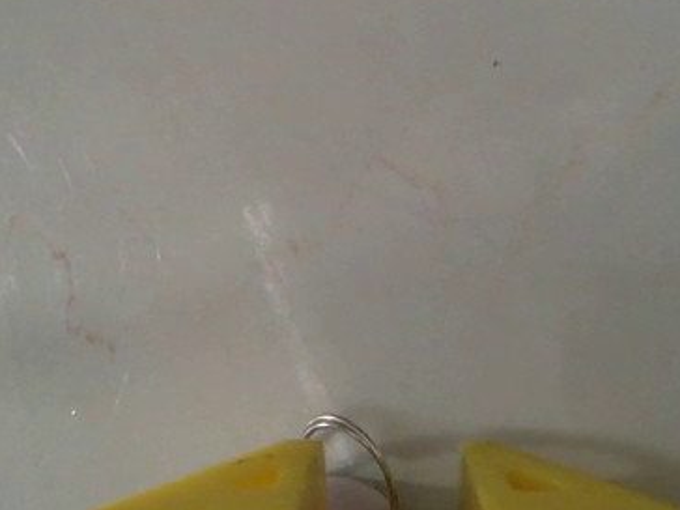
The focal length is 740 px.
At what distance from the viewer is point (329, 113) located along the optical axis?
111 millimetres

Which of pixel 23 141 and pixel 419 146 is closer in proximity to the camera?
pixel 419 146

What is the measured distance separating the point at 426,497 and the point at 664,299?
4.0 centimetres

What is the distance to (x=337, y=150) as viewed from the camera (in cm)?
11.0

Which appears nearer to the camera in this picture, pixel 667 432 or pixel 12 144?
pixel 667 432

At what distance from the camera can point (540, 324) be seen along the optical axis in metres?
0.095

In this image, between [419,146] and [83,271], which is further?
[83,271]

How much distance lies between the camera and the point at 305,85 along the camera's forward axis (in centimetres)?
11.3

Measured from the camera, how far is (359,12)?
111 mm

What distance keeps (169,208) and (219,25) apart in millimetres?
32

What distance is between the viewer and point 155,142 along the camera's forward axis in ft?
0.404

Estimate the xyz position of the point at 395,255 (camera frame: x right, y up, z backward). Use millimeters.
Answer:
(8, 0, -104)

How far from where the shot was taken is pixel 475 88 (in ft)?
0.336

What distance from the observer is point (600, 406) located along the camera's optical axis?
0.091 meters

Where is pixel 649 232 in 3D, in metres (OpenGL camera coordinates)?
(0.039, 0.003, -0.091)

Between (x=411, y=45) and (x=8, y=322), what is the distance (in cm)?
8.4

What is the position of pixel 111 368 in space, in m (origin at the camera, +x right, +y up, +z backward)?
(-0.037, -0.018, -0.121)

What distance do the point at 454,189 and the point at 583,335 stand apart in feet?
0.086

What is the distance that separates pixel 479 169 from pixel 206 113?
1.84 inches

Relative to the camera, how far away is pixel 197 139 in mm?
120

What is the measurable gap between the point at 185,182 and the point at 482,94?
50 millimetres
